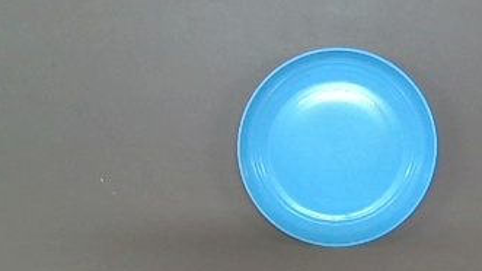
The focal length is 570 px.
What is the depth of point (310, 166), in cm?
57.8
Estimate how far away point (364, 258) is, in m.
0.603
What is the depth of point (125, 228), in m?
0.596
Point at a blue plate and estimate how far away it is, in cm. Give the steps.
Pixel: (338, 139)
Opposite edges: (238, 147), (436, 147)
Span in pixels = 436 − 238 = 198 px
Real span ≈ 19.7 cm
Depth = focal length × real span ÷ span in pixels = 570 × 19.7 ÷ 198 = 56.7 cm
